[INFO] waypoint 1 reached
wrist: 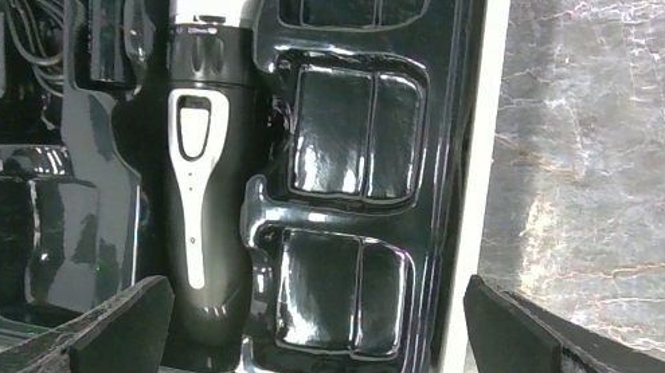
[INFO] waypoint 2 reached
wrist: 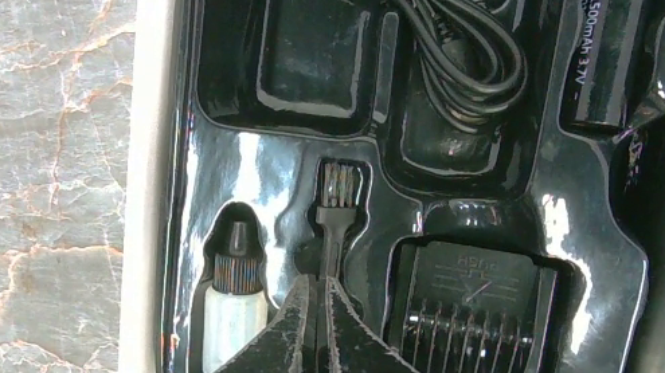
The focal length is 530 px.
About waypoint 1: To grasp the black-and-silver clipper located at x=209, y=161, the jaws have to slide left.
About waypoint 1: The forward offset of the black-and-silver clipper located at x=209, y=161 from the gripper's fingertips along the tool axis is 2.3 inches.
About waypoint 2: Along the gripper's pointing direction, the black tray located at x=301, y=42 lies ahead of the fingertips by 3.6 inches.
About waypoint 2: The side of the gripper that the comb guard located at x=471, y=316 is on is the right.
